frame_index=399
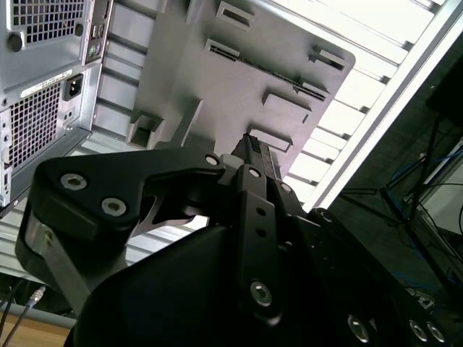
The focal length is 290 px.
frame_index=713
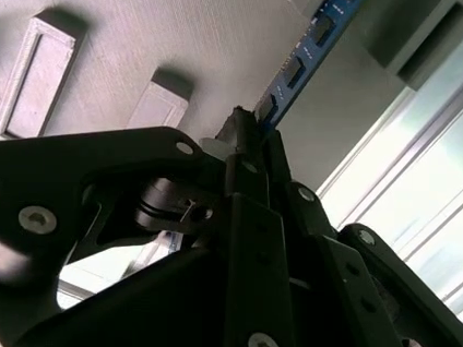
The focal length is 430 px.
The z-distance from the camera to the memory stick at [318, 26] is 14 cm.
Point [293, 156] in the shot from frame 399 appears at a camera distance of 38 cm.
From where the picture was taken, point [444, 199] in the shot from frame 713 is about 21 cm away.
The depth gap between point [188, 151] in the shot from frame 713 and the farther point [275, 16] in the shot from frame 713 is 5 cm.
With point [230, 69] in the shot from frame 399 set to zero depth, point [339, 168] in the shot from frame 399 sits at 7 cm.
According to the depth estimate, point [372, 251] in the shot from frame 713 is 11 cm from the camera.
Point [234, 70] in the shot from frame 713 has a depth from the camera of 17 cm.
